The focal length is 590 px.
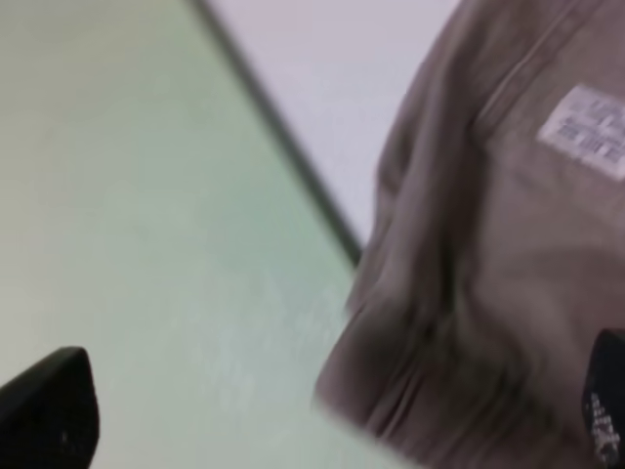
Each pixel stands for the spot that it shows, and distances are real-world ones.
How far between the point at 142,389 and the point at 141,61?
0.531 ft

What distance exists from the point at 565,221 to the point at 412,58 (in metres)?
0.098

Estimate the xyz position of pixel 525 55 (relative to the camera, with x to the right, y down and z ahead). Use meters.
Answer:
(0.074, -0.061, 0.208)

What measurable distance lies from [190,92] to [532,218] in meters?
0.171

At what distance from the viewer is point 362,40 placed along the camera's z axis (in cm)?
26.3

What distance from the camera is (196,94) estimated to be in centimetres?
28.8

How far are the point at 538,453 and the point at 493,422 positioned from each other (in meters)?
0.017

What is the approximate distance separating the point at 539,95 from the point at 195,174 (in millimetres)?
155

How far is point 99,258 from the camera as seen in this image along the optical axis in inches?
11.72

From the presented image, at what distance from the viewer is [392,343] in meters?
0.191

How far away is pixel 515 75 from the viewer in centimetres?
20.8

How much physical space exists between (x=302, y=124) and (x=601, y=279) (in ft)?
0.456

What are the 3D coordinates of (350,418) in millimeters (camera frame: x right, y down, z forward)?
(12, 60, 192)

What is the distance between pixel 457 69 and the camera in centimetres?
20.3

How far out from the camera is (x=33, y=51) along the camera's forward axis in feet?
1.077

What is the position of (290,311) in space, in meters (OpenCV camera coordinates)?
(-0.009, 0.035, 0.259)

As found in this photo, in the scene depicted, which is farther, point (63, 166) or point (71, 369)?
point (63, 166)

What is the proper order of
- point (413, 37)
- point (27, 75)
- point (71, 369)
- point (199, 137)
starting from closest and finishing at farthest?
point (71, 369) → point (413, 37) → point (199, 137) → point (27, 75)

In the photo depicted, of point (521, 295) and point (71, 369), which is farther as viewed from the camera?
point (521, 295)

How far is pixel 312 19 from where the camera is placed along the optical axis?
0.273 metres

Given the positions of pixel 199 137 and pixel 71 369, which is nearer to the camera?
pixel 71 369

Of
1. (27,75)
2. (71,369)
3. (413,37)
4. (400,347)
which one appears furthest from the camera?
(27,75)

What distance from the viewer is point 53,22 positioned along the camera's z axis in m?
0.326
